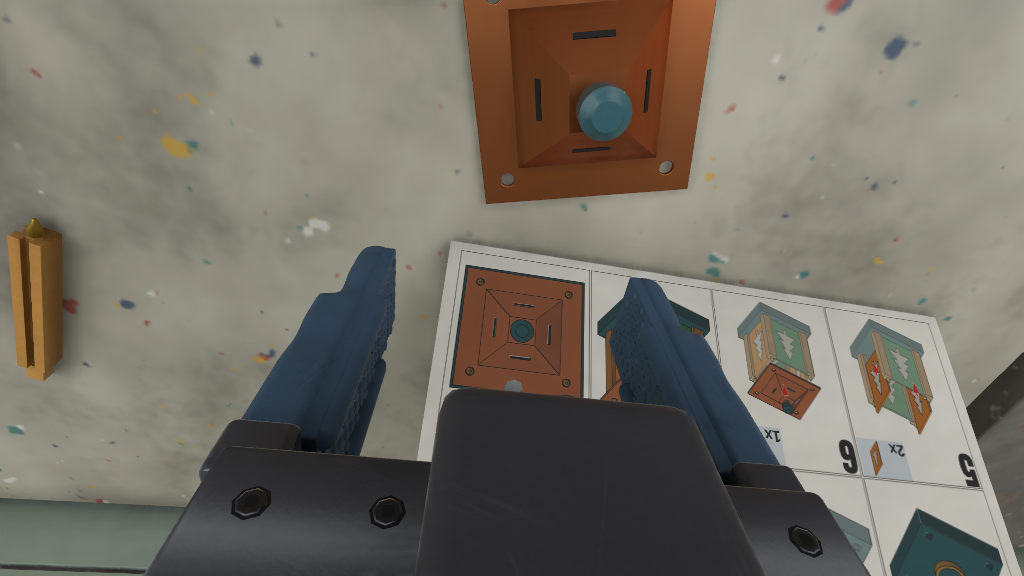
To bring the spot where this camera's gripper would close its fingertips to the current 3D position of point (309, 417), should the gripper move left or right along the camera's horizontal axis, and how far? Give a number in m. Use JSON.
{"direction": "left", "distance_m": 0.037}

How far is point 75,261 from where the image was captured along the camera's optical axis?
35.9cm

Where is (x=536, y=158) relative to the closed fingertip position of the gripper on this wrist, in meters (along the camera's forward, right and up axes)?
(0.148, 0.017, 0.088)

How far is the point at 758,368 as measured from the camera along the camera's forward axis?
352 millimetres

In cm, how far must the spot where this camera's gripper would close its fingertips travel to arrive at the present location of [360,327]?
5.9

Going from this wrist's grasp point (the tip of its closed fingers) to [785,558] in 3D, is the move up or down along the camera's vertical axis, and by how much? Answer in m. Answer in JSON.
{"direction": "down", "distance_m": 0.035}

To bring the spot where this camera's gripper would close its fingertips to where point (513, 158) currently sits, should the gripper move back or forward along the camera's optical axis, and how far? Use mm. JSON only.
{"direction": "forward", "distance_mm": 158}

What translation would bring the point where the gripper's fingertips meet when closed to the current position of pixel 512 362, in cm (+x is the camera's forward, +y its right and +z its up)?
(16.1, 0.1, -4.8)

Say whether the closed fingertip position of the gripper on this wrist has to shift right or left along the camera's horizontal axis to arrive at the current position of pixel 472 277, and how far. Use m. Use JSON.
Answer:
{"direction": "left", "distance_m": 0.028}

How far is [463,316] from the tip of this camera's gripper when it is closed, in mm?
172

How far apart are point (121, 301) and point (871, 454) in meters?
0.592

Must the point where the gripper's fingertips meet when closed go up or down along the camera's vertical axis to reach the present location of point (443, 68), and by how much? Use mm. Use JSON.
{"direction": "up", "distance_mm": 138}

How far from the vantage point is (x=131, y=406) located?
45.3 centimetres

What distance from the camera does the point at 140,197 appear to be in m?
0.330

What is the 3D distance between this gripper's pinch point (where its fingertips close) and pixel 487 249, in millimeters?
197

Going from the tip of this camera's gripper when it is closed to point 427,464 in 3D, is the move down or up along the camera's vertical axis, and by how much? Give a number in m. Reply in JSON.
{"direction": "down", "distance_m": 0.023}

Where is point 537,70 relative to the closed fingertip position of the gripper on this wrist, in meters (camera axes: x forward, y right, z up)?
(0.113, 0.016, 0.130)

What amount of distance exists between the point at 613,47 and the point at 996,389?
578 mm

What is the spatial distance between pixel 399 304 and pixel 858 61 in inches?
14.16

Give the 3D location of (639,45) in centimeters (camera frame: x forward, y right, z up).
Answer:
(25.9, 7.1, 13.5)
